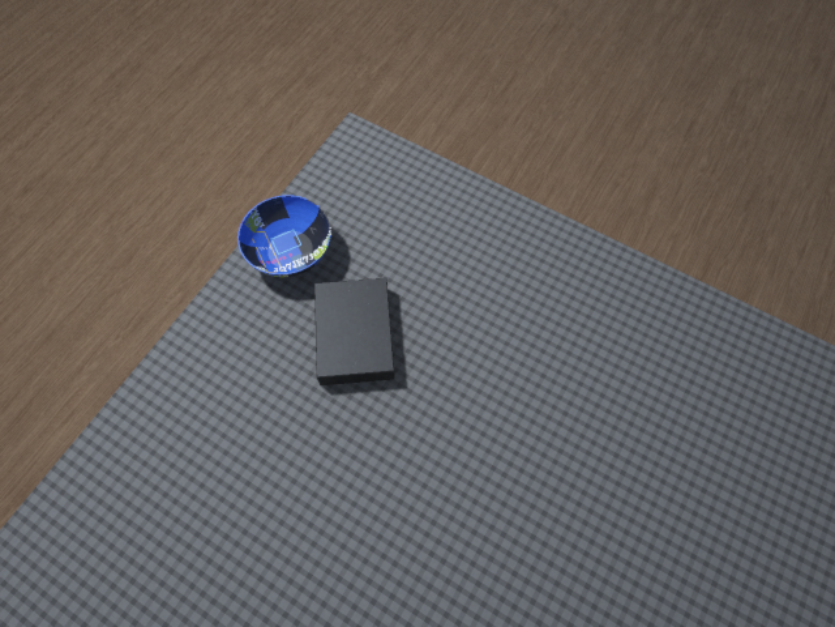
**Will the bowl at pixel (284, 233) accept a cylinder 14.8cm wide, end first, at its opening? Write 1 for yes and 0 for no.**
0

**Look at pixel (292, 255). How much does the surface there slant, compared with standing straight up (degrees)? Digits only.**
90

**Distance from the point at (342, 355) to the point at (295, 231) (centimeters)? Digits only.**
15.6

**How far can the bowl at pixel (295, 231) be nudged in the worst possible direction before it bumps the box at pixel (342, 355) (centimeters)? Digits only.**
1.4

